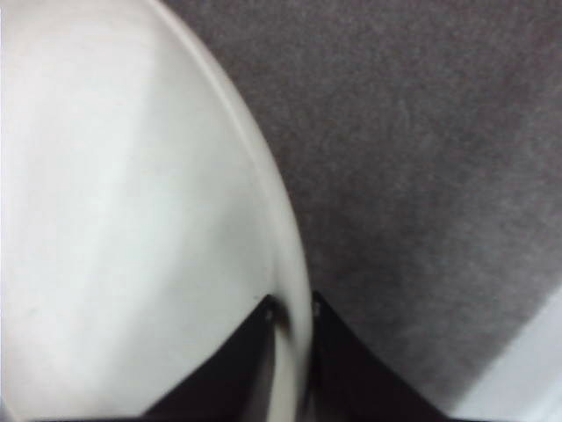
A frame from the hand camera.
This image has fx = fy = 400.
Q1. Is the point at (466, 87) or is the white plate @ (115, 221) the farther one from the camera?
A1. The white plate @ (115, 221).

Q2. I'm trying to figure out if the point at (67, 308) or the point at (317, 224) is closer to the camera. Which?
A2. The point at (317, 224).

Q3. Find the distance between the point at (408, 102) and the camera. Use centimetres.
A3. 12.2 centimetres.

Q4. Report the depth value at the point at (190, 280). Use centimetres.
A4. 14.7 centimetres.

